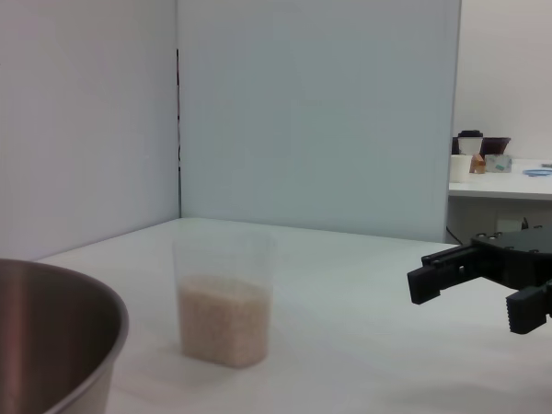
- sensor-to-pale beige rice seen at (225, 317) distance: 0.356 m
- the pale beige rice seen at (225, 317) → the spot at (159, 191) length: 0.490 m
- farther of the spot at (432, 105) and the spot at (430, 384): the spot at (432, 105)
- the spot at (159, 191) range from camera: 0.816 m
- the spot at (255, 102) camera depth: 0.799 m
- estimated depth of the spot at (257, 396): 0.328 m
- camera depth of the spot at (348, 40): 0.735 m
- depth reading for the spot at (360, 255): 0.653 m
